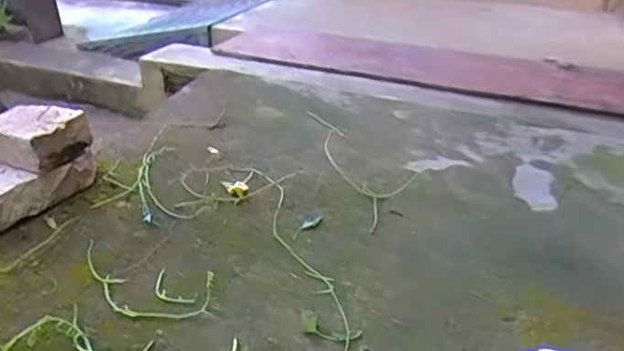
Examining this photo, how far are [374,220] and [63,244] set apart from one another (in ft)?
2.54

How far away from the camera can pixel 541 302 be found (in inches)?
45.90

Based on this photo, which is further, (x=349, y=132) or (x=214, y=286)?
(x=349, y=132)

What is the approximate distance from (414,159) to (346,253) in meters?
0.50

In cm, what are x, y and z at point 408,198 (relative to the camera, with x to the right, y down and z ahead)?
(25.7, 6.1, 154.7)

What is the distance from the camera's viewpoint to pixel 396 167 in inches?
66.36

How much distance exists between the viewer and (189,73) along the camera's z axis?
8.764 ft

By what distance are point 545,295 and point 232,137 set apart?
1.14m

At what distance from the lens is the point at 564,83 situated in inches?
84.62

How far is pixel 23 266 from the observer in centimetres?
137.4

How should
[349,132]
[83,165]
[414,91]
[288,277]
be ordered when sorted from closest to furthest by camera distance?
[288,277] → [83,165] → [349,132] → [414,91]

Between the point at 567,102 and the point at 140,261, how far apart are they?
5.028 ft

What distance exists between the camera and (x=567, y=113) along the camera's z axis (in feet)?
6.41

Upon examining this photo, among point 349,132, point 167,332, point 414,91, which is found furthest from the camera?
point 414,91

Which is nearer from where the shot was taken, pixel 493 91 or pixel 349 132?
pixel 349 132

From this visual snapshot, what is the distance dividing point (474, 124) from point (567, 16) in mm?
787

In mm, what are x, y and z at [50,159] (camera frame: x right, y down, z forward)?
(-690, -41, 1540)

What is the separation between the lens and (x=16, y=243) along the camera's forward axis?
1.45m

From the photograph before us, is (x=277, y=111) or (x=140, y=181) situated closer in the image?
(x=140, y=181)

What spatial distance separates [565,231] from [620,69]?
1145mm

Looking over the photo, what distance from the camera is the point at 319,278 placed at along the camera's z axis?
1276 millimetres

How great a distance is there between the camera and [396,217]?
1.47 meters

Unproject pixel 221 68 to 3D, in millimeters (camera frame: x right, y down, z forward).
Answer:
(-402, -478, 2593)
